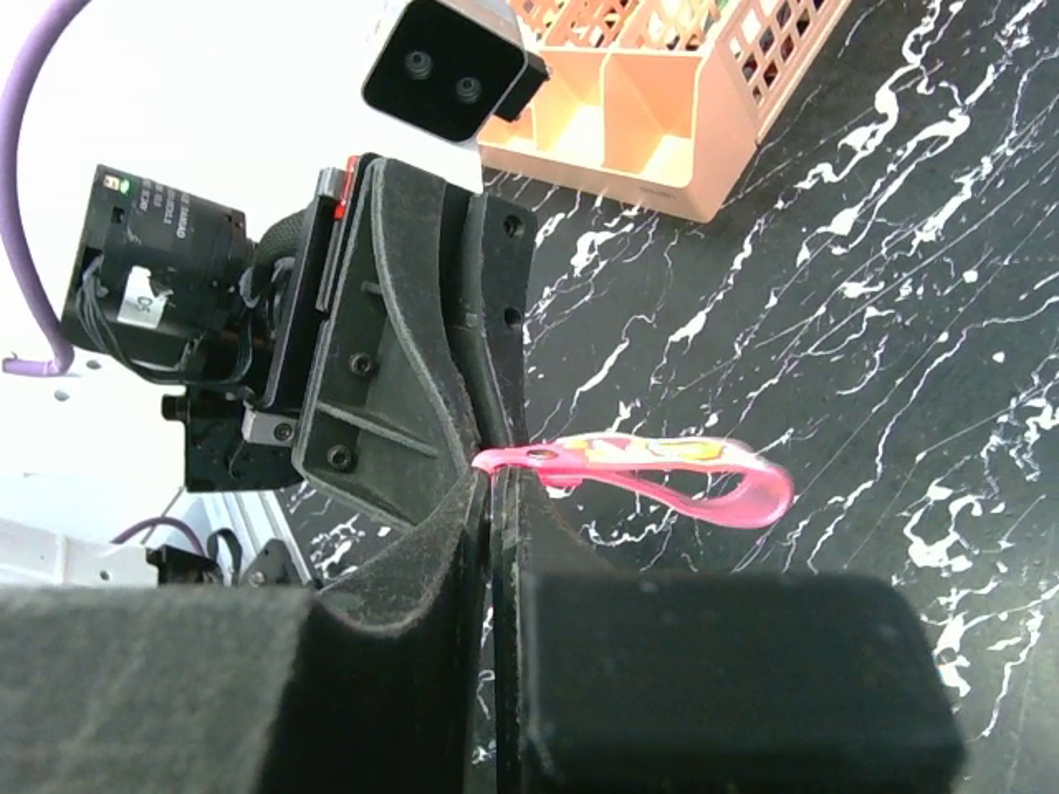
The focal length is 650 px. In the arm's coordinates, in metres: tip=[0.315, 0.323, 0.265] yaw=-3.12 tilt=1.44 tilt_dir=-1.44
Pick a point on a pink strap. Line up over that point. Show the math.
Pink strap: pixel (598, 455)
Going straight down, the gripper lands at: (802, 633)
Offset right in the picture ≈ 0.015 m, after correcting for the viewing angle (in raw pixels, the point is left of the landing spot)
Offset up in the picture ≈ 0.010 m
Picture right, in the arm's axes = (cos(yaw), sin(yaw)) = (cos(-3.12), sin(-3.12)) = (-1.000, -0.022)
Picture up, in the arm's axes = (-sin(yaw), cos(yaw)) = (0.022, -1.000)
Move = offset right * picture right + offset up * picture up = 0.015 * (-1.000, -0.022) + 0.010 * (0.022, -1.000) = (-0.015, -0.010) m
New position = tip + move = (0.315, 0.323) + (-0.015, -0.010) = (0.300, 0.313) m
Distance to move = sqrt((-0.015)^2 + (-0.010)^2) = 0.018 m
Lined up already (within 0.02 m)? 0.018 < 0.02, so yes
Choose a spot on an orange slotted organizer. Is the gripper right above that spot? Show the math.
Orange slotted organizer: pixel (664, 95)
Going straight down, the gripper lands at: (802, 633)
Offset right in the picture ≈ 0.000 m
Offset up in the picture ≈ 0.351 m
Picture right, in the arm's axes = (cos(yaw), sin(yaw)) = (cos(-3.12), sin(-3.12)) = (-1.000, -0.022)
Picture up, in the arm's axes = (-sin(yaw), cos(yaw)) = (0.022, -1.000)
Move = offset right * picture right + offset up * picture up = 0.000 * (-1.000, -0.022) + 0.351 * (0.022, -1.000) = (0.008, -0.351) m
New position = tip + move = (0.315, 0.323) + (0.008, -0.351) = (0.323, -0.028) m
Distance to move = sqrt(0.008^2 + (-0.351)^2) = 0.351 m
Lined up (within 0.02 m)? 0.351 >= 0.02, so no
